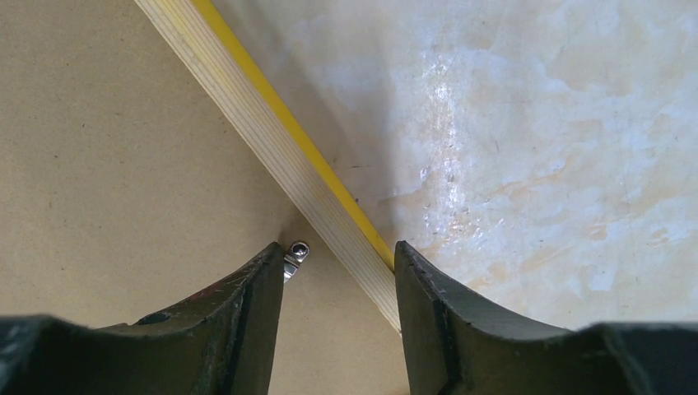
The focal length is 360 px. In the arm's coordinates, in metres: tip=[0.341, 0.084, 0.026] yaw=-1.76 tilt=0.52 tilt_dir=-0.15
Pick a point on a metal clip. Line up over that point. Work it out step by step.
Metal clip: at (299, 250)
Going straight down, the gripper lands at: (340, 243)
Gap right in the picture: about -0.019 m
Gap up in the picture: about -0.006 m
Picture right, in the arm's axes = (cos(yaw), sin(yaw)) = (cos(-1.76), sin(-1.76)) = (-0.188, -0.982)
Picture up, in the arm's axes = (-sin(yaw), cos(yaw)) = (0.982, -0.188)
Move = gap right * picture right + gap up * picture up = -0.019 * (-0.188, -0.982) + (-0.006) * (0.982, -0.188) = (-0.002, 0.020) m
Target = tip + move = (0.341, 0.084) + (-0.002, 0.020) = (0.339, 0.104) m
Length of the move = sqrt((-0.002)^2 + 0.020^2) = 0.02010 m
Lined up already (within 0.02 m)? 0.02010 >= 0.02, so no
